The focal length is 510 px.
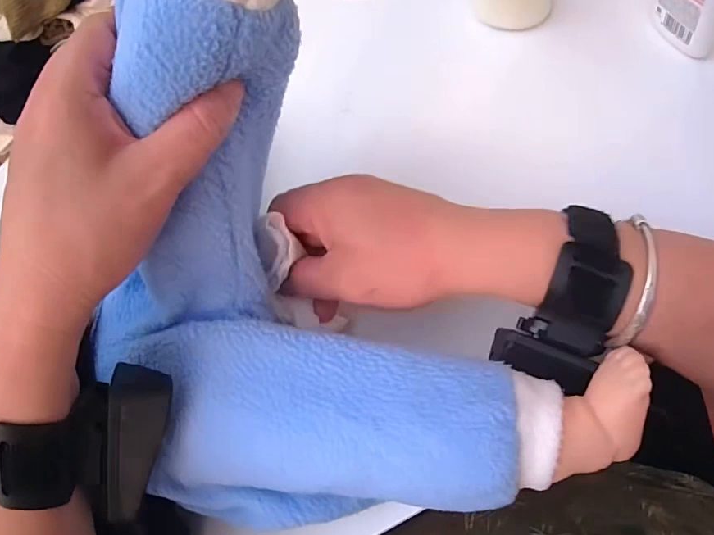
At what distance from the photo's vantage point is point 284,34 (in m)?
0.171

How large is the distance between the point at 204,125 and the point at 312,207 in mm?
88

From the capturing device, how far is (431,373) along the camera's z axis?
8.06 inches

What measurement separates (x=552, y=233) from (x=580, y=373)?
0.066 metres

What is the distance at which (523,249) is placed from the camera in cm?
21.9

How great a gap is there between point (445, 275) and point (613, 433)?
4.06 inches

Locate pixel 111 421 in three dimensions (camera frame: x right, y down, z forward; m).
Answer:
(-0.099, 0.057, 0.179)

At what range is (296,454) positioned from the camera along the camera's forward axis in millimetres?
196

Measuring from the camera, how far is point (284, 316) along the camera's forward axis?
0.276m

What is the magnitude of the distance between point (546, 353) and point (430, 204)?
8.7 centimetres

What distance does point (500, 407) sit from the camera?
0.621 ft

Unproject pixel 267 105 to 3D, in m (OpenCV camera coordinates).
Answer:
(-0.038, -0.069, 0.205)

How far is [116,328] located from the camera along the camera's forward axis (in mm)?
235

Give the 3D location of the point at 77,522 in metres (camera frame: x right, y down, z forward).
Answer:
(-0.125, 0.103, 0.175)

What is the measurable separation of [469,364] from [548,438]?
0.046 metres

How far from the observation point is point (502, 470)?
18.2cm

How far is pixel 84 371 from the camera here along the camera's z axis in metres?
0.228
